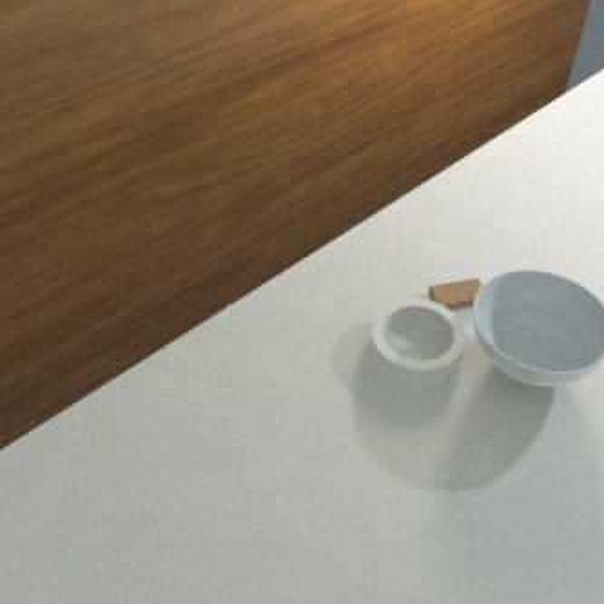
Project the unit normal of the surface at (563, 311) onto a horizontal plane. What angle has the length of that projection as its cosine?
31 degrees.
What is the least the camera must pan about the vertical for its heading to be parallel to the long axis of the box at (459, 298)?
79 degrees.
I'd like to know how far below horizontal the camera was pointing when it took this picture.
47 degrees.
